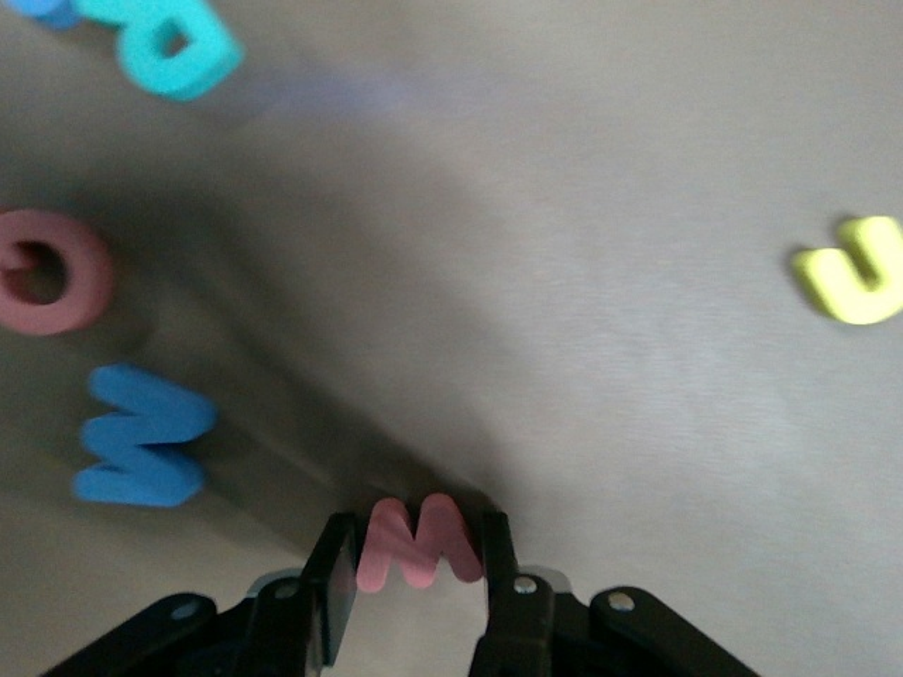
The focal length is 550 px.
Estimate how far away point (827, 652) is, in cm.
16.1
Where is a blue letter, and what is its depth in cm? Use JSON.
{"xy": [143, 471], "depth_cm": 14.7}
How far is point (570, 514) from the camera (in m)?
0.156
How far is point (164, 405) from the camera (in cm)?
14.5
